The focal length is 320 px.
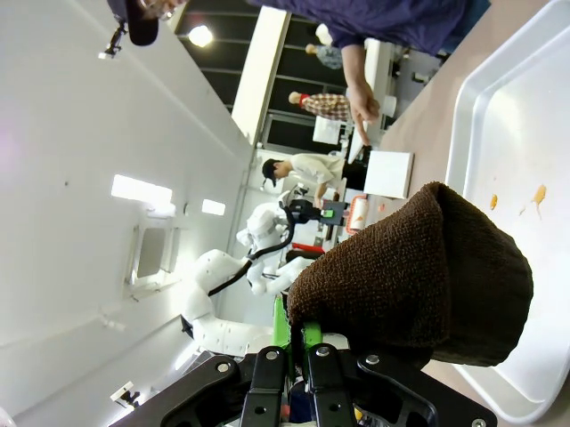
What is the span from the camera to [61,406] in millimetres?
1798

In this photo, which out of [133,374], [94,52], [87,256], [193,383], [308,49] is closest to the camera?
[193,383]

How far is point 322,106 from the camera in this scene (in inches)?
162.86

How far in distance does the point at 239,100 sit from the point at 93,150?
11.750ft

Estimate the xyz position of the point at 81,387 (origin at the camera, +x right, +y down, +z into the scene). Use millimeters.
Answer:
(-1686, 1387, 2073)

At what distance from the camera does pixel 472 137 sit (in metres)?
0.398

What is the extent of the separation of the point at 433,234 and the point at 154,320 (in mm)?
3802

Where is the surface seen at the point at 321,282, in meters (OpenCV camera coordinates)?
(0.014, 0.024, 0.122)

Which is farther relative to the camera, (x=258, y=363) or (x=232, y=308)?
(x=232, y=308)

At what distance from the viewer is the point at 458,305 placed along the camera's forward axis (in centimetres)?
12.2

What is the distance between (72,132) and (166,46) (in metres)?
1.295

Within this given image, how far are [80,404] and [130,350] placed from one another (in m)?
0.882

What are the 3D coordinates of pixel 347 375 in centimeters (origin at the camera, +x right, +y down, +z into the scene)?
(1.9, 4.8, 9.1)

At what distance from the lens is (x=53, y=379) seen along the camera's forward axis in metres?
1.737

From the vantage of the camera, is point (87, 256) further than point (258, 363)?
Yes

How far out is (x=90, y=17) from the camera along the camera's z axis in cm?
153.1

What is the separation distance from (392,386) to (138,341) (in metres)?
3.579

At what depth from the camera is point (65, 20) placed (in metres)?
1.346

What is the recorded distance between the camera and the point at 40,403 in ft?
5.140

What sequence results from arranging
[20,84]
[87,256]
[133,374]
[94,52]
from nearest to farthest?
1. [20,84]
2. [94,52]
3. [87,256]
4. [133,374]

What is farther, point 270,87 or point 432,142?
point 270,87

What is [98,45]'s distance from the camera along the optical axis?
5.619 ft

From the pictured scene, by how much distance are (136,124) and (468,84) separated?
103.03 inches
